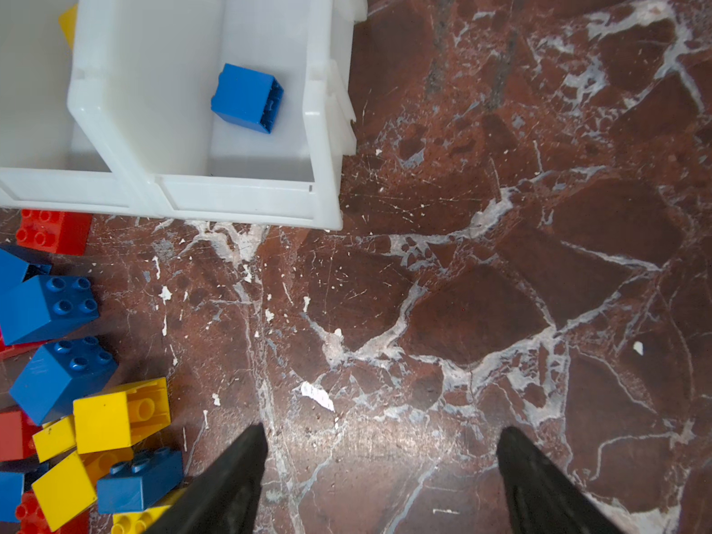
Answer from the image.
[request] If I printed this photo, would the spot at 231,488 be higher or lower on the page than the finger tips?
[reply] lower
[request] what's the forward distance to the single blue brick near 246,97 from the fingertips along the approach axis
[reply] 17 cm
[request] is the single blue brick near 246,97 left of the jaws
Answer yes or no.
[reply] yes
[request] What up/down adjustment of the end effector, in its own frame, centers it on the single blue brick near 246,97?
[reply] 9 cm up
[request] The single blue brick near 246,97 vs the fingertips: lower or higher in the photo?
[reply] higher
